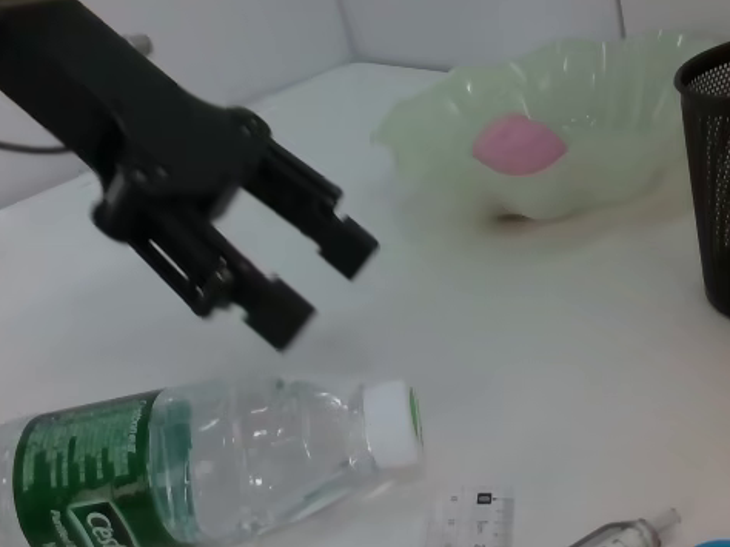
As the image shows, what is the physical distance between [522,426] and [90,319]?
32.1 cm

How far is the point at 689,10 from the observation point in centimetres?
61.4

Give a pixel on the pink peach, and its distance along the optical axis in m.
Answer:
(521,144), 0.513 m

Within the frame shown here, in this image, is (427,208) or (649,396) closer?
(649,396)

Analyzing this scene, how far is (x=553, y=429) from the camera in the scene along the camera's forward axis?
371mm

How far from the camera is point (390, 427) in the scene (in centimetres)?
34.3

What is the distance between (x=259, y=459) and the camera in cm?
33.8

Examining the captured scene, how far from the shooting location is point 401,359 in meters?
0.45

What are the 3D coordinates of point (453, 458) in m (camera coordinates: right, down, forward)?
(0.035, 0.073, 0.372)

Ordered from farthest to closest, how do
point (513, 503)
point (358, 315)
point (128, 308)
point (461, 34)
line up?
point (461, 34)
point (128, 308)
point (358, 315)
point (513, 503)

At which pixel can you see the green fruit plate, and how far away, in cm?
(606, 74), 63.2 cm

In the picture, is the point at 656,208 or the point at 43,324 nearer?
the point at 656,208

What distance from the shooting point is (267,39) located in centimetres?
95.6

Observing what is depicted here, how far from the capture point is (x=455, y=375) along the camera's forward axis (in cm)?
42.5

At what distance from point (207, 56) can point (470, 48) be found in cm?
27.2

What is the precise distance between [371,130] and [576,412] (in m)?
0.45

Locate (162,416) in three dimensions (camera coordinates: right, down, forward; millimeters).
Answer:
(-74, 53, 347)

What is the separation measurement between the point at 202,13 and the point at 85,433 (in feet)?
2.12

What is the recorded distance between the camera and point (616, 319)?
428mm
